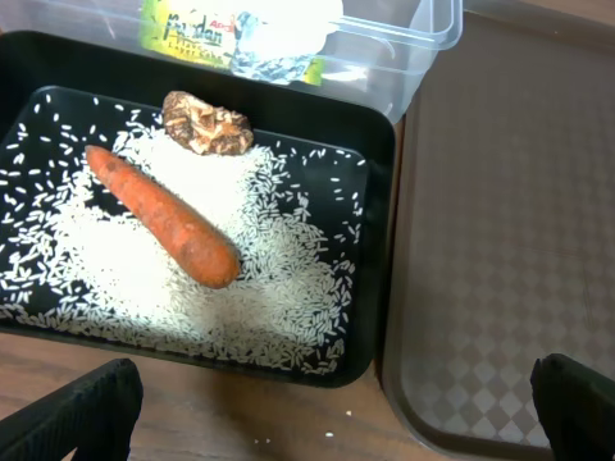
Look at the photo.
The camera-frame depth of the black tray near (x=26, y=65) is 281 millimeters.
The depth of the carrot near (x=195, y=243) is 237 millimeters.
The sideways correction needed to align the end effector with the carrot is 81 millimeters left.
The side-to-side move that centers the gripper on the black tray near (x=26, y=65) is 213 millimeters left.
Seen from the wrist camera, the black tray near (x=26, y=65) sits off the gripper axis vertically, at 50 millimeters up.
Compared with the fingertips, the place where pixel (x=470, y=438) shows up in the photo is lower.
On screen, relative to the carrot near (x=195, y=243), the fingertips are lower.
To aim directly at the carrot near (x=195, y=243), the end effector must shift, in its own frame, down.
